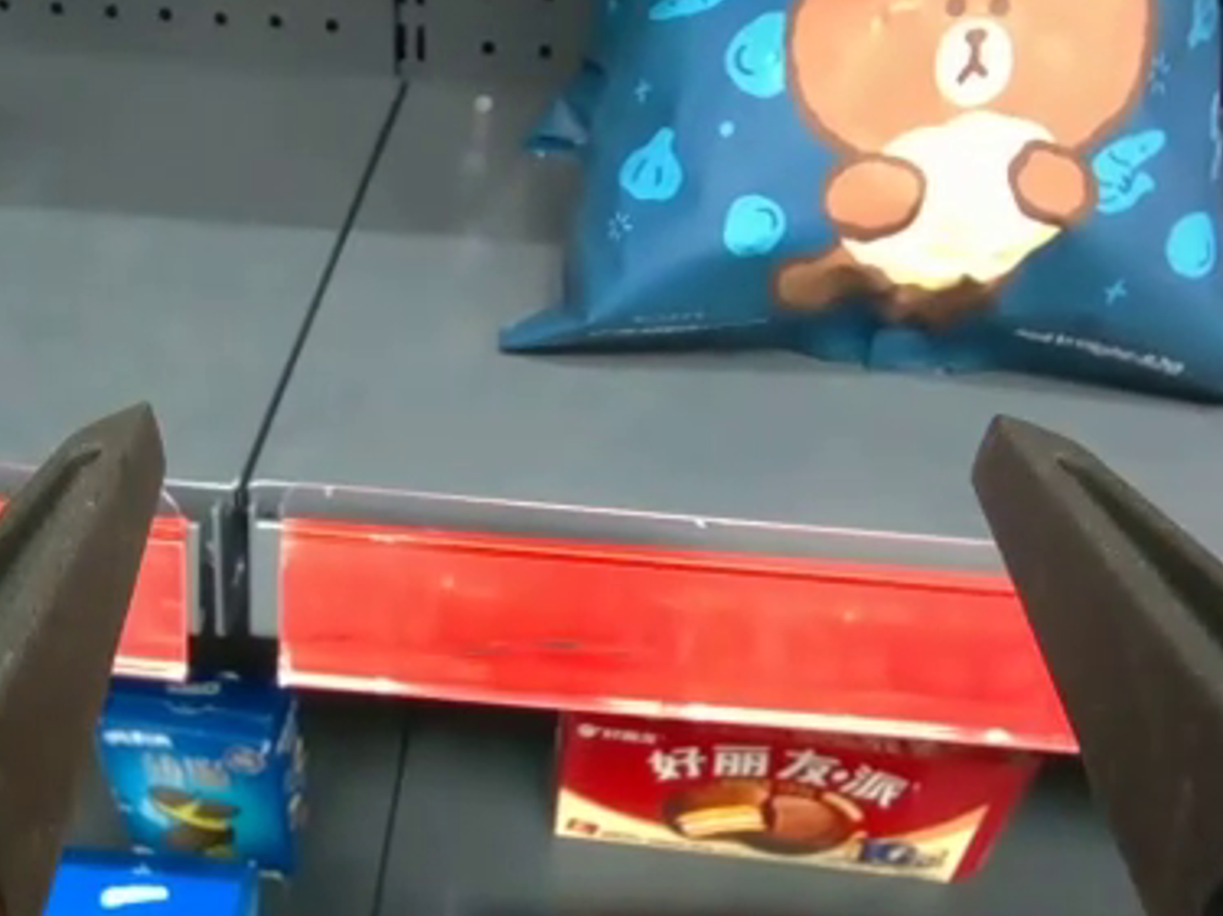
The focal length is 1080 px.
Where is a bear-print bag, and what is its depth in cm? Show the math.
Pixel: (901, 154)
Edge pixels: (590, 101), (1217, 148)
Size in the image = sqrt((1217 - 590)**2 + (148 - 101)**2) = 629 px
Actual size ~ 16.6 cm
Depth = focal length * actual size / size in the image = 1080 * 16.6 / 629 = 28.5 cm
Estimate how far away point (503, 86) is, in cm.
49.3
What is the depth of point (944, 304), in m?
0.300
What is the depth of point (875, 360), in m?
0.318
